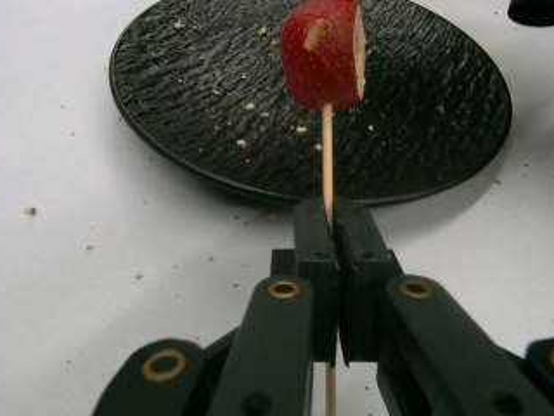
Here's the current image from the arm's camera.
[request] The spot at <376, 137>: more than 300 mm from the lens or not?
(1) No (2) Yes
[reply] 1
[request] Judge whether the spot at <471, 184> lies more than 140 mm away from the camera.
(1) No (2) Yes
[reply] 2
[request] Please tell me the depth of the spot at <315, 253> as seen from the camera.
(1) 48 mm (2) 79 mm
[reply] 2
[request] Find the distance between the spot at <539, 307> and the camera.
(1) 630 mm (2) 299 mm (3) 142 mm
[reply] 3
